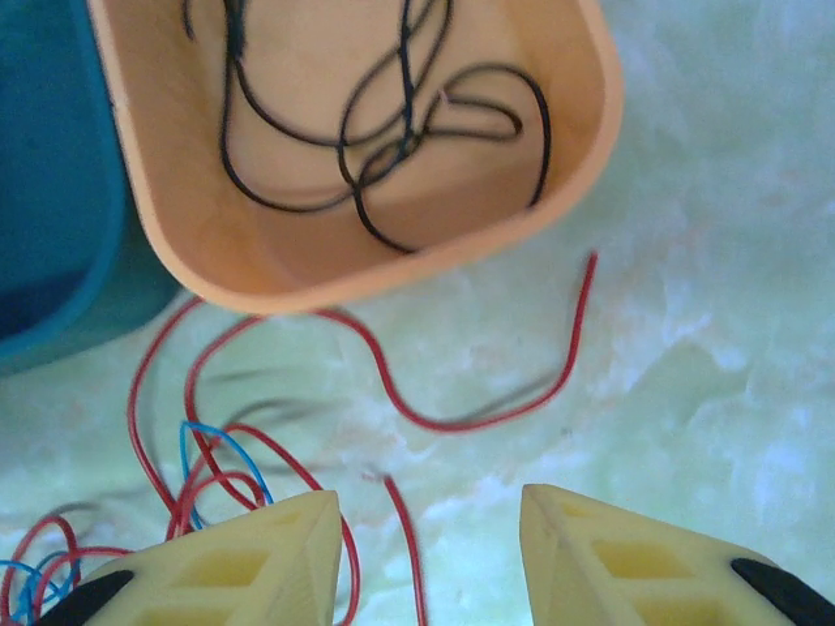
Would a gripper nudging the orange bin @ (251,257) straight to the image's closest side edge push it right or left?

left

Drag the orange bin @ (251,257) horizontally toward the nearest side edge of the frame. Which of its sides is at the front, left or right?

left

